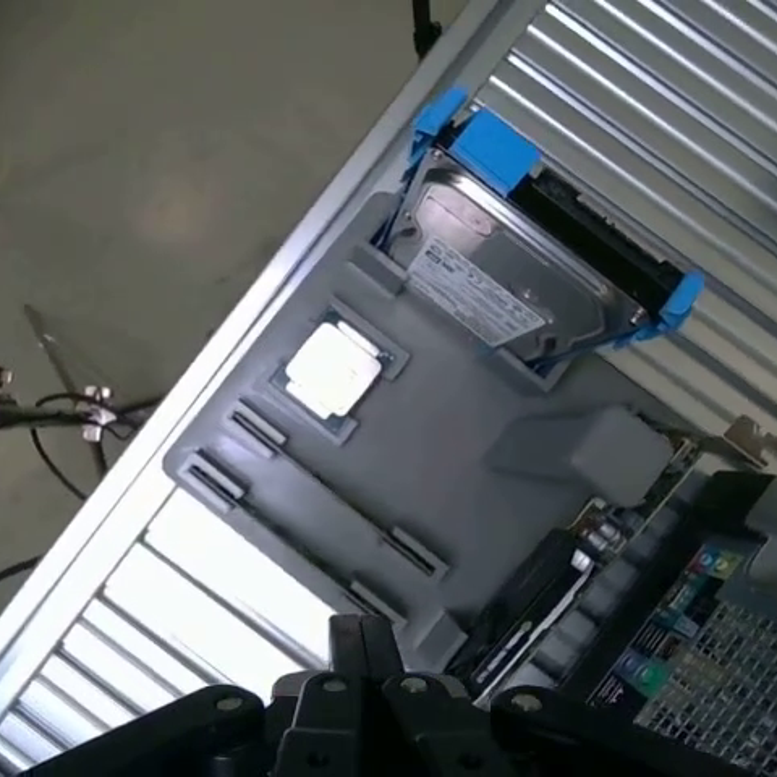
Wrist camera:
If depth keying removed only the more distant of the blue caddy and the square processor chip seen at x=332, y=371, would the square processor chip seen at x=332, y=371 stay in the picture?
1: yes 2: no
2
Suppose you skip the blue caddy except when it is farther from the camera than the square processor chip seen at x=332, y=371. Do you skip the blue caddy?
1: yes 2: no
1
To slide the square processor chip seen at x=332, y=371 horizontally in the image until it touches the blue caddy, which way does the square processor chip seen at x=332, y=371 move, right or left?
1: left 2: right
2
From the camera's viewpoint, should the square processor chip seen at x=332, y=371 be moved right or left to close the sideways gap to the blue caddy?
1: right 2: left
1
